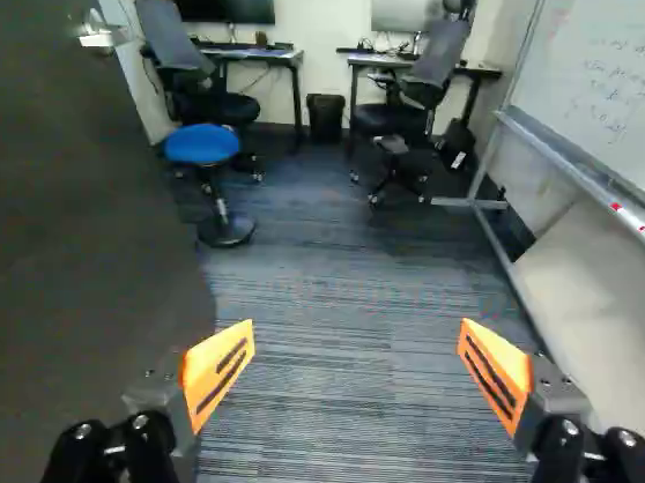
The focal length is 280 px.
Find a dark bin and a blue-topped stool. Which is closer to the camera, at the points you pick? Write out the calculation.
Dark bin: pixel (325, 108), depth ~ 260.1 cm
Blue-topped stool: pixel (205, 148), depth ~ 125.1 cm
Comparison: 125.1 < 260.1
Answer: blue-topped stool
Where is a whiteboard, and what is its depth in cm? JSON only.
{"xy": [615, 73], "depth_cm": 85.5}
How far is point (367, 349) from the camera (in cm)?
116.0
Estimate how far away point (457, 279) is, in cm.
149.5
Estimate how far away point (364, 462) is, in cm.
86.7
